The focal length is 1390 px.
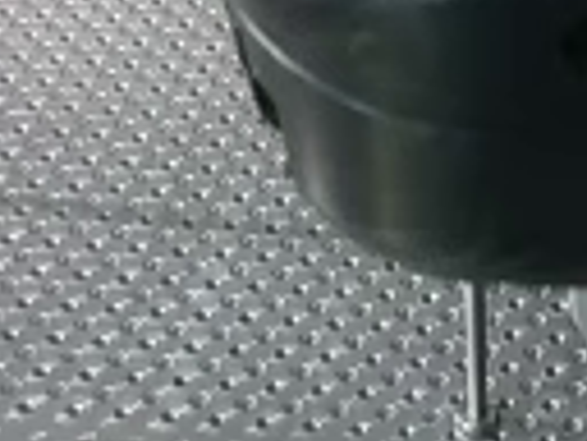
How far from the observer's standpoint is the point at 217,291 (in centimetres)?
66.1

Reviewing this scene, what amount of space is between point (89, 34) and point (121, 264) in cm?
18.9

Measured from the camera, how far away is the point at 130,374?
2.062 feet

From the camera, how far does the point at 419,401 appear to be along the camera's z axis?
0.60 m

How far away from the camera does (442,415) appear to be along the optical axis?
0.59 m

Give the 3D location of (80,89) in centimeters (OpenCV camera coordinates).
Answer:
(-10.9, -6.7, 78.7)

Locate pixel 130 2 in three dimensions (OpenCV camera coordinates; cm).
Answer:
(-8.8, -12.1, 84.3)

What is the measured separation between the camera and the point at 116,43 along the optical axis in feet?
2.68

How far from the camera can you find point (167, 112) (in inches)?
30.11

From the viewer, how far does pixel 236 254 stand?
2.228 ft

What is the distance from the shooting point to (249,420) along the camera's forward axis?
0.60 m

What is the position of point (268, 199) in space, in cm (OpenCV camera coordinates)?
(-1.2, -1.0, 70.7)

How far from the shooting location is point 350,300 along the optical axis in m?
0.65
